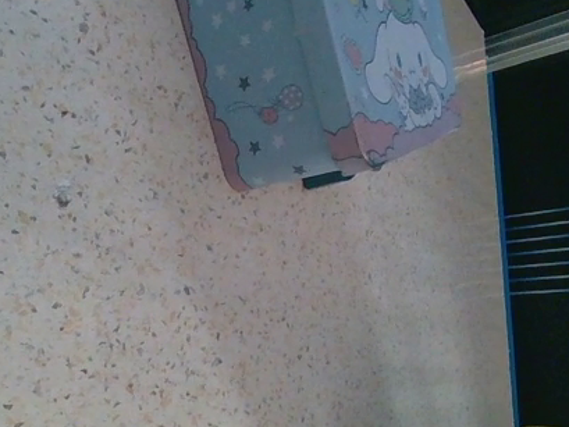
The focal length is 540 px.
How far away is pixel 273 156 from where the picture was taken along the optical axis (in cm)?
25.9

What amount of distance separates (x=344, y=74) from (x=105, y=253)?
12.3cm

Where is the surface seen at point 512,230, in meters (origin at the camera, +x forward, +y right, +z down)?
(0.808, 0.325, 0.025)

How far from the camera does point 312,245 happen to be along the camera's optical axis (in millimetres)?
338

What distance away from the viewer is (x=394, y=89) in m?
0.279

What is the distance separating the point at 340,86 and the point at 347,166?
0.113ft

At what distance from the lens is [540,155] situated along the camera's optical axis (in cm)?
81.8

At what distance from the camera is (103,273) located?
0.669ft

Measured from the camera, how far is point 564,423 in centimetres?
70.5

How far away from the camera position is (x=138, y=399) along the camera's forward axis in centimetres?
20.8

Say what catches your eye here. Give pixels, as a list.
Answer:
- padlock [329, 177]

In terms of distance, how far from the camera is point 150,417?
21.2 centimetres

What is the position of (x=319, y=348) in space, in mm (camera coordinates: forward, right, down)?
(326, 21, 82)

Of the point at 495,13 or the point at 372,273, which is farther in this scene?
the point at 495,13

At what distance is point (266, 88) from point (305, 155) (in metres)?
0.035

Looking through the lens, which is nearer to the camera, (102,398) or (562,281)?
(102,398)

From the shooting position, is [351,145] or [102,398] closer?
[102,398]

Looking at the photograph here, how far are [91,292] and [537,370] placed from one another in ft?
2.302
